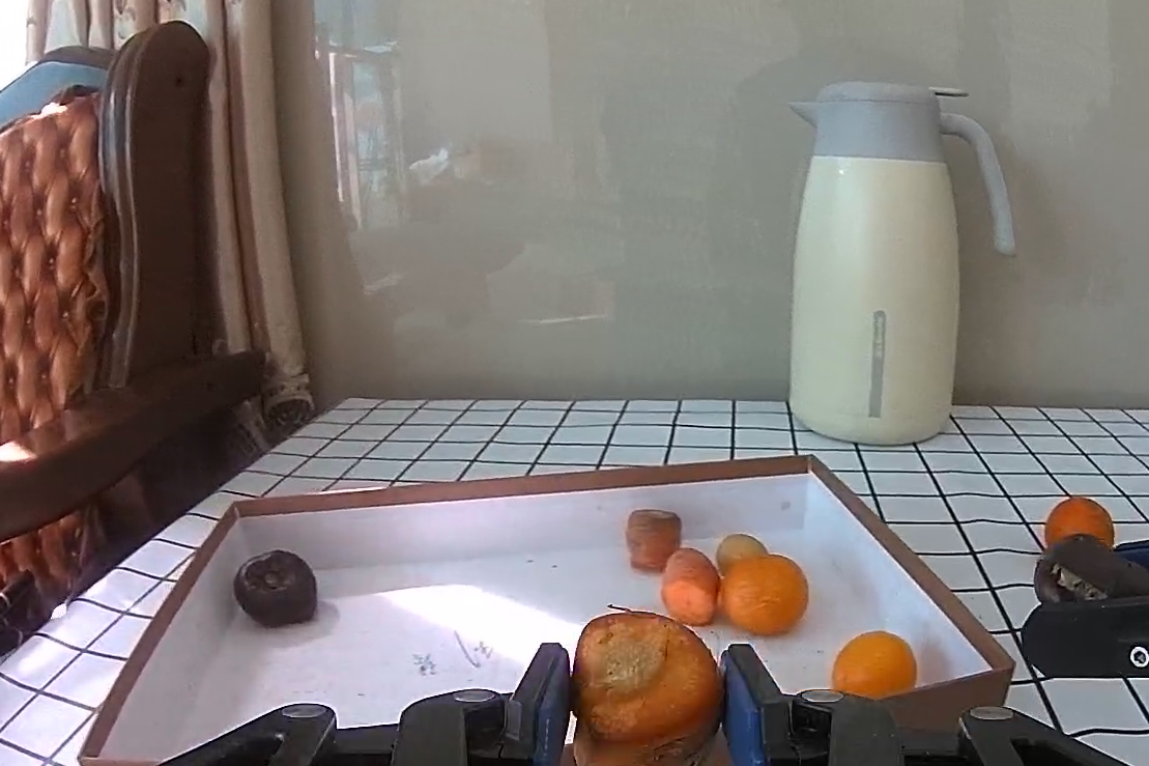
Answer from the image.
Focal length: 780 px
Within the frame, could more equal-width items be lined up side by side to the right of the bigger orange seen at column 765, row 591 than to its left?
1) yes
2) no
Answer: 2
Say someone nudges the bigger orange seen at column 765, row 591 straight toward the middle of the picture. Would it slide left or right?
1) right
2) left
Answer: 2
